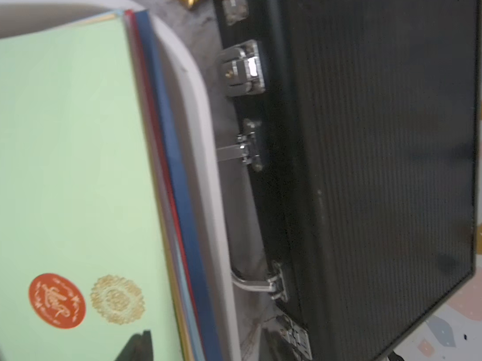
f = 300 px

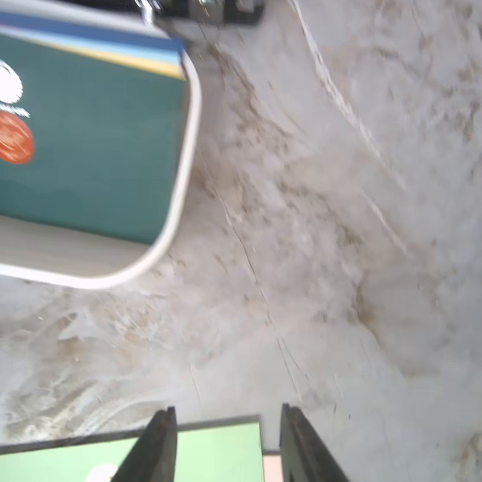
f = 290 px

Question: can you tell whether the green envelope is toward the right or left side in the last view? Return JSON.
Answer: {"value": "left"}

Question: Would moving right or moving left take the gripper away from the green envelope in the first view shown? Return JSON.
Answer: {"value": "right"}

